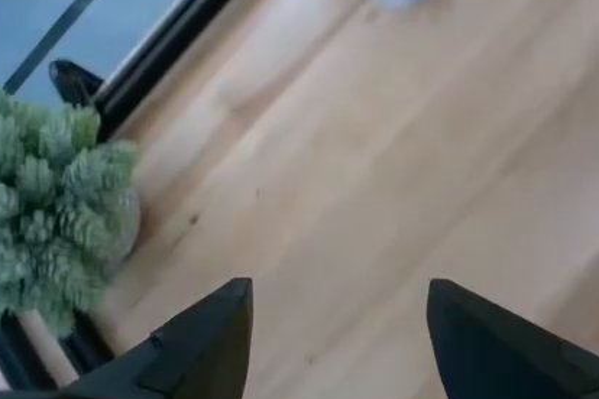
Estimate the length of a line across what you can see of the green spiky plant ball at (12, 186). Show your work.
Actual size ≈ 13.0 cm
Edge pixels: (7, 94), (20, 311)
Apparent size = √((20 − 7)² + (311 − 94)²) = 217 px
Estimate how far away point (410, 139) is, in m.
0.308
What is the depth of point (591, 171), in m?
0.271
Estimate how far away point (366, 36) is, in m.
0.331
